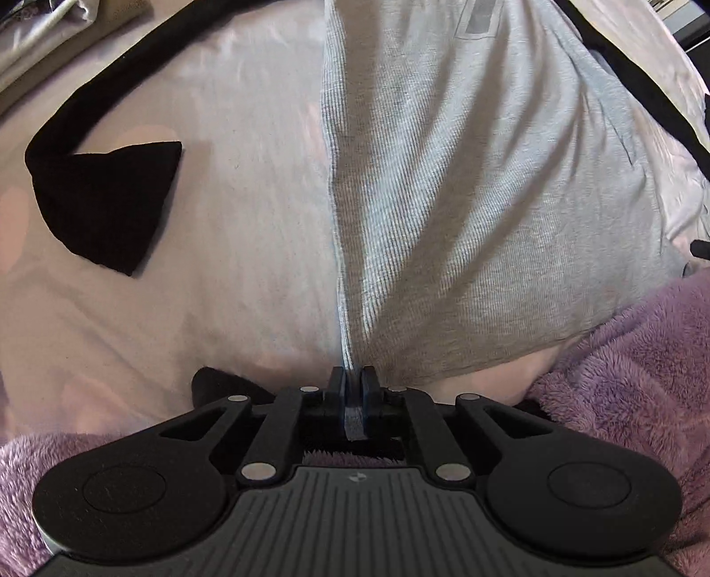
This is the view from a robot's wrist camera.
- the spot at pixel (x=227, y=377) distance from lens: 17.1 centimeters
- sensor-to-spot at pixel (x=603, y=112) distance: 23.6 centimeters
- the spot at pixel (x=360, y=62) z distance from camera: 18.7 centimeters
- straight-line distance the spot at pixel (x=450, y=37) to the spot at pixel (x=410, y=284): 22.0 centimeters
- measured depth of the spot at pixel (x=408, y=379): 18.7 centimeters
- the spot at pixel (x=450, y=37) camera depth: 20.9 centimeters
